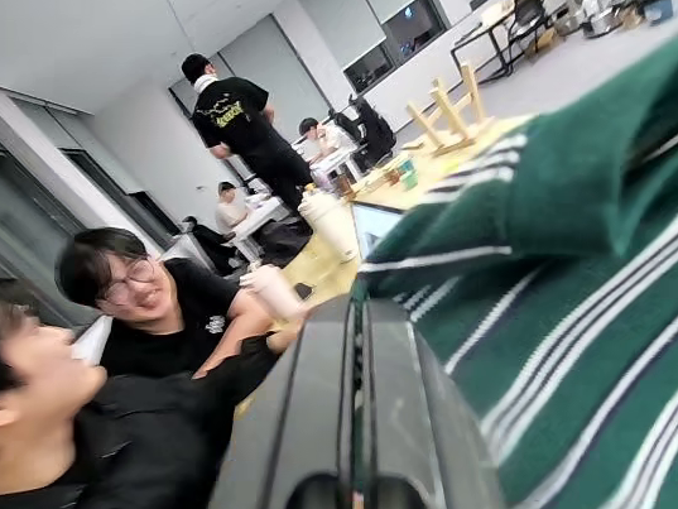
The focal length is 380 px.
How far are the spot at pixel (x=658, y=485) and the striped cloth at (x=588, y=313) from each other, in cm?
Around 5 cm, point to point.
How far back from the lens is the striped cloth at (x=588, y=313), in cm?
Maybe 11 cm.
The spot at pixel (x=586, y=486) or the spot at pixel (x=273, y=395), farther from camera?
The spot at pixel (x=586, y=486) is deeper.
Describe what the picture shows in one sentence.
A tilted, slightly blurry view past a grey gripper shows several people around tables in a bright room, with someone in a green striped shirt close to the camera on the right.
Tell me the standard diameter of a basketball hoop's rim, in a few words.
About 45 cm (18 inches)
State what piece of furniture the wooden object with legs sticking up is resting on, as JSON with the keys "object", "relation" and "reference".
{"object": "wooden object with legs sticking up", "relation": "on", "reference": "table"}
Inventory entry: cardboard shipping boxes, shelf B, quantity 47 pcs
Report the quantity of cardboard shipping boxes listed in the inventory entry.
The entry lists 47 pcs of cardboard shipping boxes.
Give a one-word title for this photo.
Workroom
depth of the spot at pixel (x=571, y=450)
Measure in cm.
That's 10 cm.
